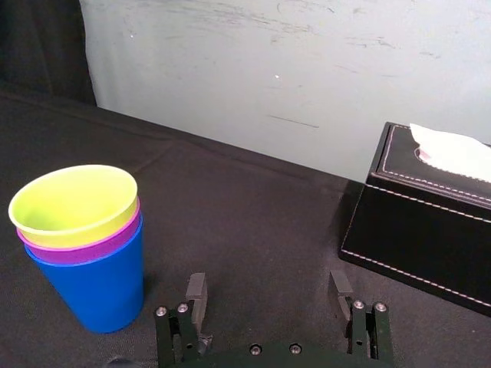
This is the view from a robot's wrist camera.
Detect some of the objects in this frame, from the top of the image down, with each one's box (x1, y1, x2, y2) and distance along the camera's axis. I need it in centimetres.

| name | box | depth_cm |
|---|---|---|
| black leather tissue box | [339, 123, 491, 316] | 23.2 |
| white tissue | [410, 124, 491, 182] | 24.5 |
| yellow cup | [8, 165, 137, 248] | 19.5 |
| purple cup | [17, 200, 140, 264] | 15.5 |
| blue cup | [25, 215, 143, 333] | 18.0 |

